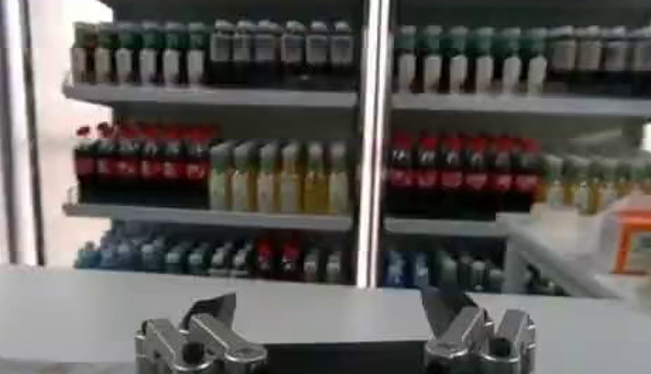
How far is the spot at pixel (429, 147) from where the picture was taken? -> Somewhere near 1.39 m.
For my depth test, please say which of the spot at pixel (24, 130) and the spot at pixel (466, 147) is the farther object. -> That's the spot at pixel (24, 130).
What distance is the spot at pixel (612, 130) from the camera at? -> It's about 1.62 m away.
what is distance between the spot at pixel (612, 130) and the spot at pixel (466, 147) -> Looks like 0.62 m.
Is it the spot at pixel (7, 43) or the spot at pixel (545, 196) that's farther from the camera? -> the spot at pixel (7, 43)
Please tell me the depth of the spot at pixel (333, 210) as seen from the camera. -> Maybe 1.39 m.
